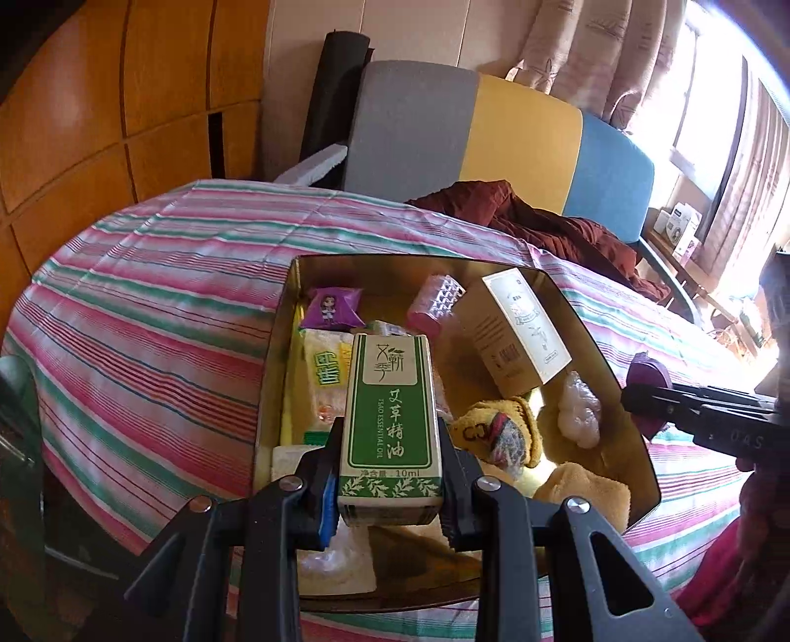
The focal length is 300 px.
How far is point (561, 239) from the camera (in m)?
0.539
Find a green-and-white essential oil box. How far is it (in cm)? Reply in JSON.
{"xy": [390, 420], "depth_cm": 9.6}
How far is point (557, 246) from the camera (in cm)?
53.5
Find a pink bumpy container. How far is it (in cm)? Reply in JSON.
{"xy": [437, 306], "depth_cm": 26.8}
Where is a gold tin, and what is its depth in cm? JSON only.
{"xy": [606, 370], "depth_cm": 22.1}
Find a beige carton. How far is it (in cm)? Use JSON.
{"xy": [514, 331], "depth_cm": 21.4}
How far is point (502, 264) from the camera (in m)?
0.301
